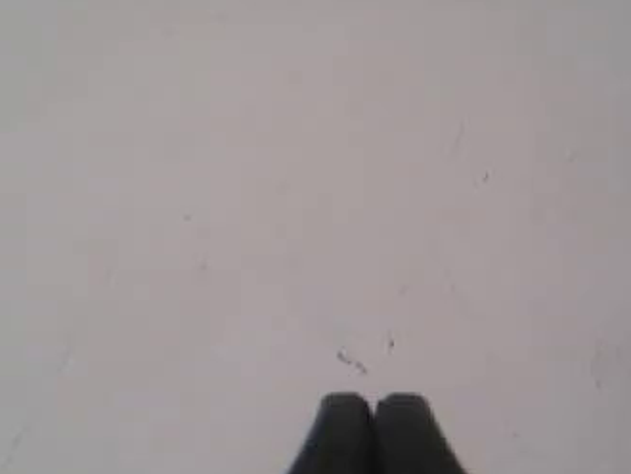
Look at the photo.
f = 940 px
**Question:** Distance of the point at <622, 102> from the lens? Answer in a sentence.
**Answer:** The photo places the point at <622, 102> at a depth of 449 millimetres.

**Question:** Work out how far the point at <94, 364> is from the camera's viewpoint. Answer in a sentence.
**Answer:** The range from the camera to the point at <94, 364> is 338 millimetres.

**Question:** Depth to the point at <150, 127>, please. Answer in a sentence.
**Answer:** The point at <150, 127> has a depth from the camera of 451 millimetres.

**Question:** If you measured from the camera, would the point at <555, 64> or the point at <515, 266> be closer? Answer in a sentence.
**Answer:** Of the point at <555, 64> and the point at <515, 266>, the lower depth value goes to the point at <515, 266>.

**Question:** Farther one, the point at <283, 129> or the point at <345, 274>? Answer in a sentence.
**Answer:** Measured from the camera, the farther of the point at <283, 129> and the point at <345, 274> is the point at <283, 129>.

